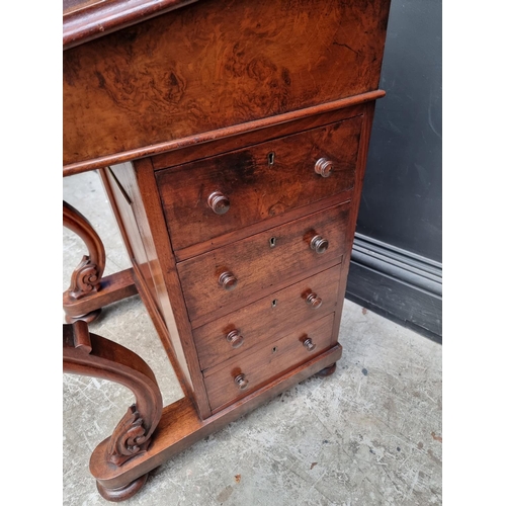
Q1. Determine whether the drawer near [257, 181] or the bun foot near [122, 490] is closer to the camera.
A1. drawer

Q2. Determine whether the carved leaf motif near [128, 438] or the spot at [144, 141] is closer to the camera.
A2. spot at [144, 141]

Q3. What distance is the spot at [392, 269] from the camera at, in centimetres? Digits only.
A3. 115.1

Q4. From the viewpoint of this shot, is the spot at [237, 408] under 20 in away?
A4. no

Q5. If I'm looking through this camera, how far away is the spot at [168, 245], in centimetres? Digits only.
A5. 69.1

